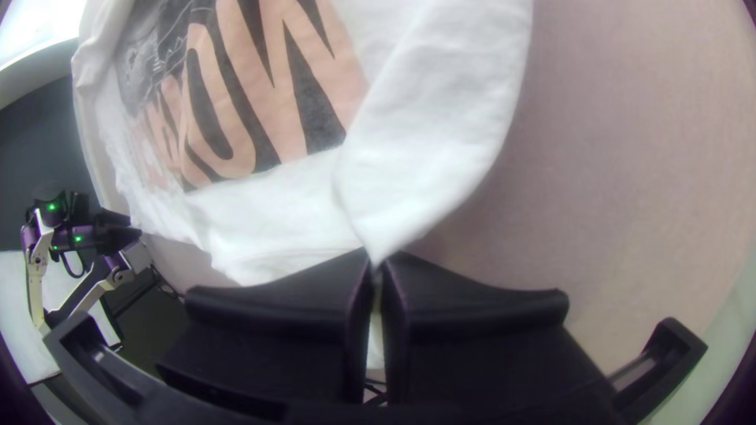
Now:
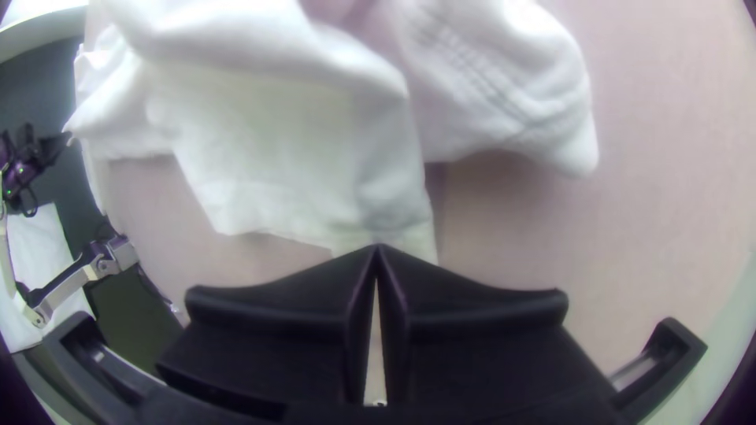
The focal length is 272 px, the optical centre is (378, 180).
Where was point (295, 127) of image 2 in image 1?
out of view
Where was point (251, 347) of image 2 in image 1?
on the gripper
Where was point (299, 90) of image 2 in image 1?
out of view
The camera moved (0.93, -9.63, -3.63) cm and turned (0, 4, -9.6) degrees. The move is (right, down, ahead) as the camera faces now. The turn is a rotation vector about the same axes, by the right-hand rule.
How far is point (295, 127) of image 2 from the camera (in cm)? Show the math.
In image 1: out of view, so can't triangulate
Depth by eye ≈ 12.4 cm
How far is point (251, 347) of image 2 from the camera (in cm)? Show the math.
In image 1: it moves with the camera, so can't triangulate
Depth by eye ≈ 3.5 cm
